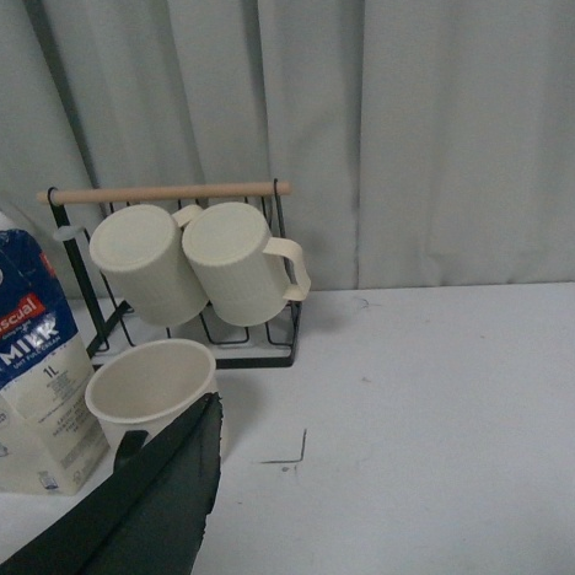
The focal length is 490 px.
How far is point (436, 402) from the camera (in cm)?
46.1
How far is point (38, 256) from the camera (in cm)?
33.6
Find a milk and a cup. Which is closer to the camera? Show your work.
Milk: pixel (23, 367), depth ≈ 33.2 cm
Cup: pixel (154, 383), depth ≈ 42.2 cm
Depths: 33.2 < 42.2
Closer to the camera: milk
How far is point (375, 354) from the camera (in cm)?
52.5
